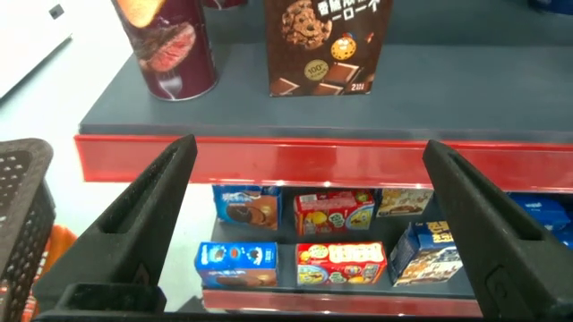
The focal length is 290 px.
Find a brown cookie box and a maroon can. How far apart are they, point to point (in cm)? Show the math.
Brown cookie box: pixel (324, 45), depth ~ 21.8 cm
Maroon can: pixel (170, 45), depth ~ 21.3 cm
Difference across the image ~ 11.3 cm
Depth difference = 21.8 - 21.3 = 0.5 cm
Straight-line distance = sqrt(difference across the image**2 + depth difference**2) = sqrt(11.3**2 + 0.5**2) = 11.3 cm
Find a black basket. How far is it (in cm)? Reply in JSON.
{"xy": [21, 215], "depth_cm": 25.1}
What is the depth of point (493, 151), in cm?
22.1
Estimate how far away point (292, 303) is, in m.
0.534
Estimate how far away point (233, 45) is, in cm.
30.9
